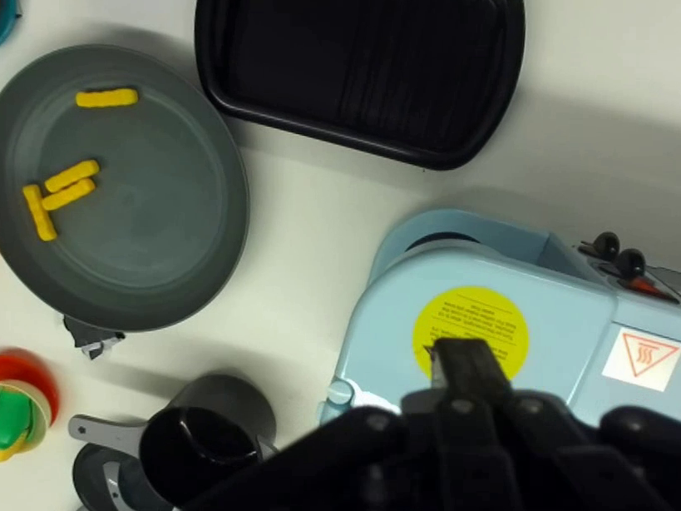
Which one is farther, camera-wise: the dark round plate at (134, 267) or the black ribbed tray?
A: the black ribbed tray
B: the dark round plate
B
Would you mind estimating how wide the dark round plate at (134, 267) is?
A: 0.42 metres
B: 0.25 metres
B
